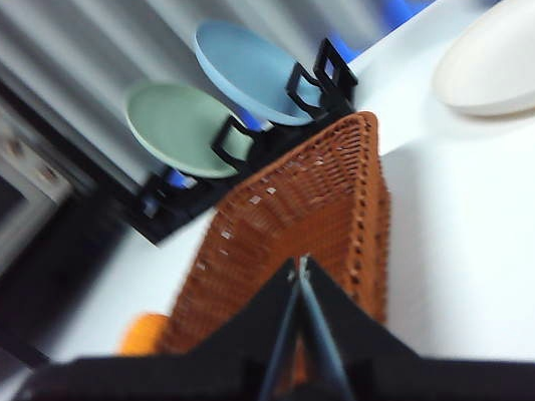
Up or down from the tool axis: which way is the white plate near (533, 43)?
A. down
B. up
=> B
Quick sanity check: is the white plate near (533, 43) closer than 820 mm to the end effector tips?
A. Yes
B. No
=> A
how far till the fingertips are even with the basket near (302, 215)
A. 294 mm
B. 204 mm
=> A
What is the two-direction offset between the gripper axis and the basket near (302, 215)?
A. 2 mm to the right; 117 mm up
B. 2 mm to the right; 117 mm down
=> B
